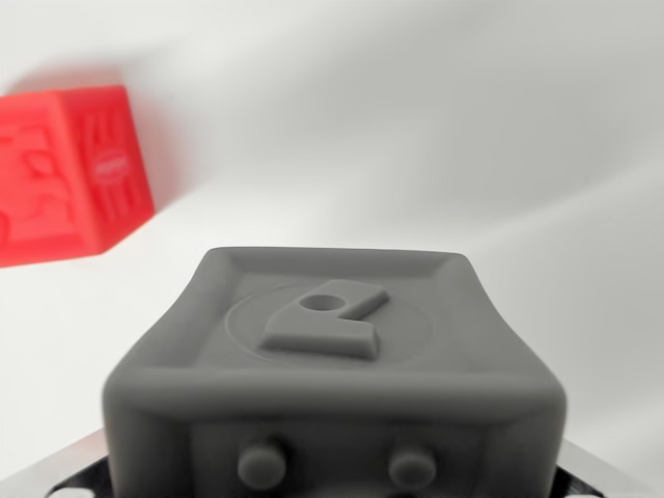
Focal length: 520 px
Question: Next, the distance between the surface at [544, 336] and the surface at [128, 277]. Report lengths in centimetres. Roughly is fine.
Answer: My estimate is 19 centimetres.

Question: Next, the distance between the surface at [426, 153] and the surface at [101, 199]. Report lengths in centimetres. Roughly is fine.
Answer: My estimate is 12 centimetres.

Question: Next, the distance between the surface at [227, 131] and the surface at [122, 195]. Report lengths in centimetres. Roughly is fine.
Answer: My estimate is 5 centimetres.

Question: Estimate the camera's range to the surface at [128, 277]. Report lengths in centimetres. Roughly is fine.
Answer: The surface at [128, 277] sits about 23 centimetres away.

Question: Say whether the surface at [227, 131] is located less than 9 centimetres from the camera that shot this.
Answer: no

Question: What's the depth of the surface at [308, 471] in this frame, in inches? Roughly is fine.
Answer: Its depth is about 3 inches.

